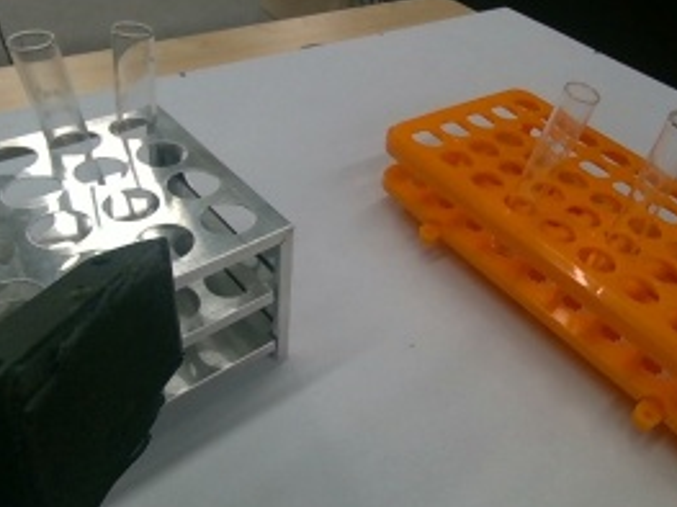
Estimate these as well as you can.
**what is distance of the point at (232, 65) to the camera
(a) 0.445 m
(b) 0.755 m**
(a) 0.445 m

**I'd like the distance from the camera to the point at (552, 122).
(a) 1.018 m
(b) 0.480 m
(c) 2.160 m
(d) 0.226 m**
(d) 0.226 m

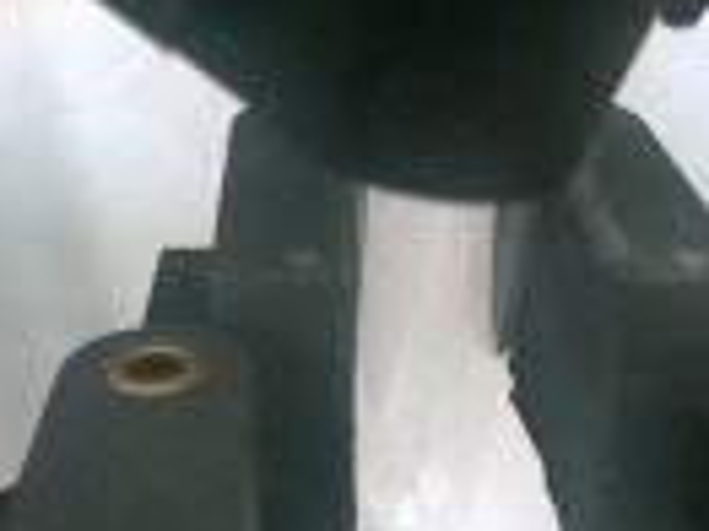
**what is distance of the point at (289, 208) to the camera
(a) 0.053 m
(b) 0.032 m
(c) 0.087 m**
(c) 0.087 m

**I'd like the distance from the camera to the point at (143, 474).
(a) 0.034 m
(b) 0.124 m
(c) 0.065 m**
(c) 0.065 m

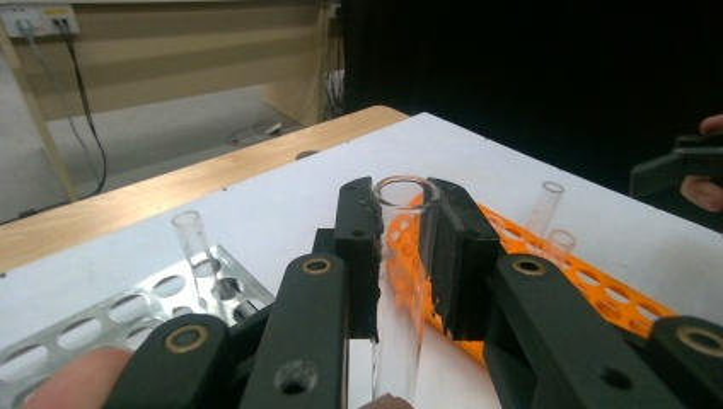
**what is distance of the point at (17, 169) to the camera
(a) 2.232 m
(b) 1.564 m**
(b) 1.564 m

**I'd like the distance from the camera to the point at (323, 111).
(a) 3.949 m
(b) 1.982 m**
(b) 1.982 m

